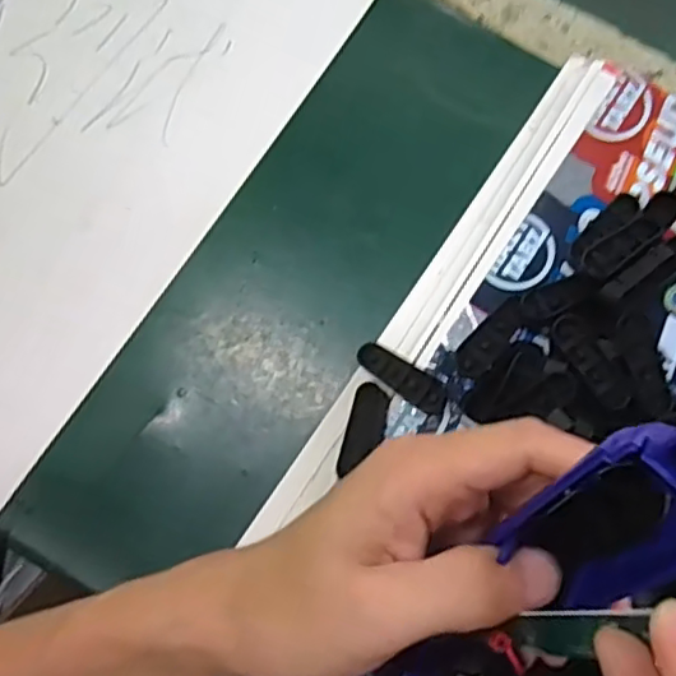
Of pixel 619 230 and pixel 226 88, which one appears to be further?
pixel 226 88

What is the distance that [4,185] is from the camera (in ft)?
1.357

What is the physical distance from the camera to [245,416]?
37.7 centimetres

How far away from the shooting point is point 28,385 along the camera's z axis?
39.2 cm

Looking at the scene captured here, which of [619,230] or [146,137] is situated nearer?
[619,230]

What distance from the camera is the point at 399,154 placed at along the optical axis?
1.286 ft

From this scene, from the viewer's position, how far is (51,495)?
0.382 m

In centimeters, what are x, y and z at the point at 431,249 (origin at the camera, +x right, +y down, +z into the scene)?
(5.0, -4.8, 38.1)

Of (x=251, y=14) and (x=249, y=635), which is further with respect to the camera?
(x=251, y=14)

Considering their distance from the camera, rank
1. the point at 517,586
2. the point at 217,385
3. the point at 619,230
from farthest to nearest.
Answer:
the point at 217,385
the point at 619,230
the point at 517,586

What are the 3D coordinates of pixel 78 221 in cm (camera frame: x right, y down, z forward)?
(-12.9, -6.3, 40.5)

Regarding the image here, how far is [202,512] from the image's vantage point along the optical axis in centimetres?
36.9

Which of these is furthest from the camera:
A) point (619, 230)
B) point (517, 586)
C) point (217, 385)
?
point (217, 385)

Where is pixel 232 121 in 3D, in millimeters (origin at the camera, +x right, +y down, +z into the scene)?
(-54, -119, 406)

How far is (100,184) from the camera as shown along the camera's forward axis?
16.04 inches

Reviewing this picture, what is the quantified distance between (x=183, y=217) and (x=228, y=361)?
81mm

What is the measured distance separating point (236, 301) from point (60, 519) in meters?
0.125

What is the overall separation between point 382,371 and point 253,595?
0.141m

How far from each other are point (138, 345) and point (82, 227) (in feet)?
0.226

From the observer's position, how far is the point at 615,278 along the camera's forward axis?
1.088 ft

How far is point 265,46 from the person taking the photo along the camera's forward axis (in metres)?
0.412

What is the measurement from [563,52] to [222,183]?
203 millimetres
